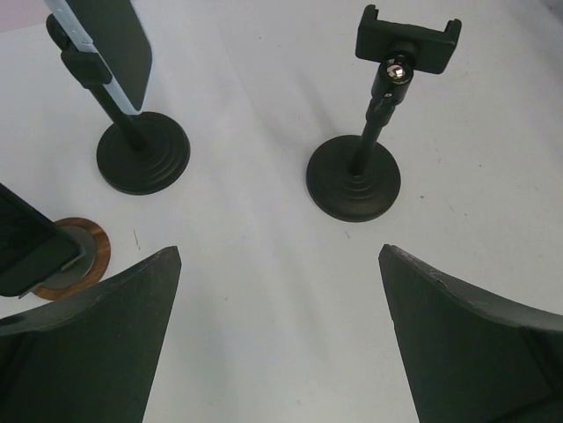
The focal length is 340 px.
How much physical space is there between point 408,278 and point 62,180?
17.18 inches

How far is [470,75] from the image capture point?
0.486 metres

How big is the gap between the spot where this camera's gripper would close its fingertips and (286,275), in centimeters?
23.0

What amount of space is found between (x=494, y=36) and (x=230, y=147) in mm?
437

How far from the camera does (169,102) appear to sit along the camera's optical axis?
0.461 m

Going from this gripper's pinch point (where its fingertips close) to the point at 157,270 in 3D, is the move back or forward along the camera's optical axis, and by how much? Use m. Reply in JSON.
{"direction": "back", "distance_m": 0.021}

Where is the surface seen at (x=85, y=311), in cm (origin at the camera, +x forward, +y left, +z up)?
(8.8, 5.1, -2.5)

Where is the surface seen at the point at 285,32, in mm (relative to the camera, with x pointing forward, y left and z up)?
(513, -1, 273)

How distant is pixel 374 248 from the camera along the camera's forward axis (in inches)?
15.24

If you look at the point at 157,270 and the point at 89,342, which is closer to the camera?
the point at 89,342

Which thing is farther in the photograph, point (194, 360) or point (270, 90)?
point (270, 90)

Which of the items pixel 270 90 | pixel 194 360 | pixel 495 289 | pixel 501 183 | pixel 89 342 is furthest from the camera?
pixel 270 90

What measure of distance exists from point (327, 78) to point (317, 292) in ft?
0.971

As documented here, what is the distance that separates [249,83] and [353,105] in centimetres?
14.6

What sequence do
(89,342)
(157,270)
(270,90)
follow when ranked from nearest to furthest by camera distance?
1. (89,342)
2. (157,270)
3. (270,90)

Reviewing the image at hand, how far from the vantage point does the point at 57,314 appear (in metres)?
0.087

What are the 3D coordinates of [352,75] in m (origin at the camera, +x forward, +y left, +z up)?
(0.483, -0.095, 0.196)

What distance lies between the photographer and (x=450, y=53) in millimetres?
251

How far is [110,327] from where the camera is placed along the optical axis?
94mm

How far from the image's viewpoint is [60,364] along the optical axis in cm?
7.3

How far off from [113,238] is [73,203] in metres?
0.070

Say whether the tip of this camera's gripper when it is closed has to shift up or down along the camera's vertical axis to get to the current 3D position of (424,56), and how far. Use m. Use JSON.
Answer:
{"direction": "up", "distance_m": 0.137}

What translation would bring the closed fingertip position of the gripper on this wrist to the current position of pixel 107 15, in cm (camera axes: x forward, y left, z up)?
(8.5, 12.0, 15.4)

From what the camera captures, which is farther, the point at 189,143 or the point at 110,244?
the point at 189,143

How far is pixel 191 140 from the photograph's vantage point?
0.438m

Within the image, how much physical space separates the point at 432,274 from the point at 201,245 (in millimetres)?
307

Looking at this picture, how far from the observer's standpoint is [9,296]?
30.6 centimetres
